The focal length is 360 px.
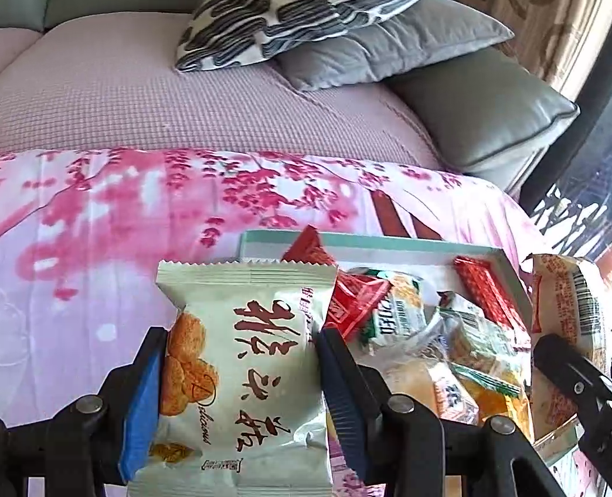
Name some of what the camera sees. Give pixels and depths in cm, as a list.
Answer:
- pink cover [123, 88]: 38.0 cm
- teal tray [395, 244]: 31.8 cm
- pale green snack packet [242, 368]: 10.4 cm
- pink cartoon cloth [8, 252]: 21.1 cm

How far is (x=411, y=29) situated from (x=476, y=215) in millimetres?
306

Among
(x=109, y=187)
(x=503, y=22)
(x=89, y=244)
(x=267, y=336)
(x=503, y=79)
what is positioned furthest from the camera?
(x=503, y=22)

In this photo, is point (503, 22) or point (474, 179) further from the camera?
point (503, 22)

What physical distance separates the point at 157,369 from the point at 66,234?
0.704 ft

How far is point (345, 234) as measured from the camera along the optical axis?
0.969ft

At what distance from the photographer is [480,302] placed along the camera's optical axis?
0.313 metres

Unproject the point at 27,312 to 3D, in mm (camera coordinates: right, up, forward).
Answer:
(-190, -46, 192)

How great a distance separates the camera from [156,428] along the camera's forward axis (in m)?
0.088

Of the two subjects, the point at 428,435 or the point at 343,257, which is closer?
the point at 428,435

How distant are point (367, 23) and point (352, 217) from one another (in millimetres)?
300

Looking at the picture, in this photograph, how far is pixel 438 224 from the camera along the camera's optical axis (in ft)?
1.294

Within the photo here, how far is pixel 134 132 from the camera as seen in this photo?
1.171 ft

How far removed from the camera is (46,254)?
0.738 feet

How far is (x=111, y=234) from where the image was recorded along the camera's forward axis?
257 millimetres

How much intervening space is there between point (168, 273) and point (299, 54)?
465 mm

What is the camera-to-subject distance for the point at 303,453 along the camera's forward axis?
0.104 m

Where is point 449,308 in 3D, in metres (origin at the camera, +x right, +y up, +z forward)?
(0.124, -0.050, 0.287)
